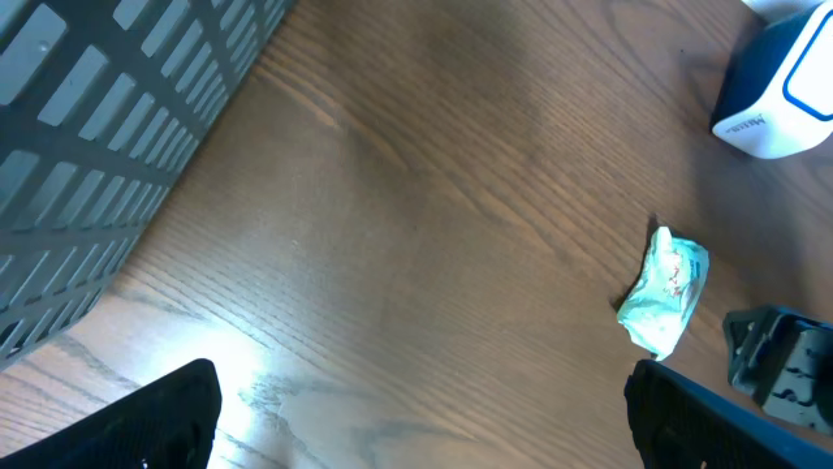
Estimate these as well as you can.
Before I go further, how long is the green packet @ x=657, y=306 in inches?
Approx. 4.6 inches

